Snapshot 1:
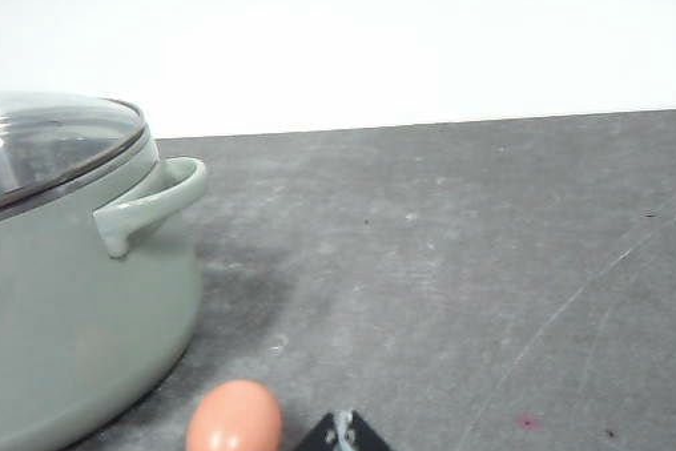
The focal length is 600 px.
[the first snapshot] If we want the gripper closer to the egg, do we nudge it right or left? left
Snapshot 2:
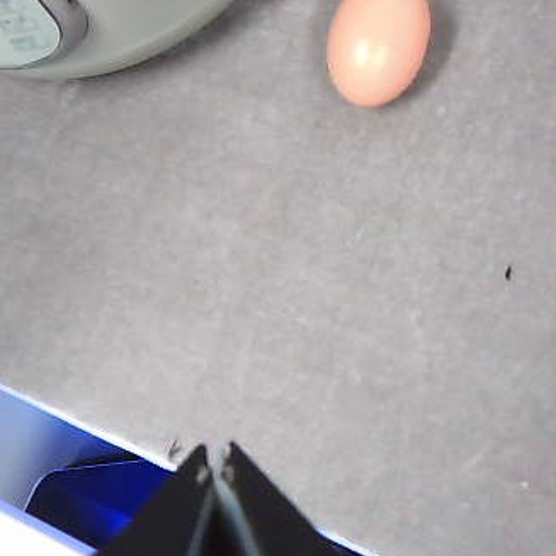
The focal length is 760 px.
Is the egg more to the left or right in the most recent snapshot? right
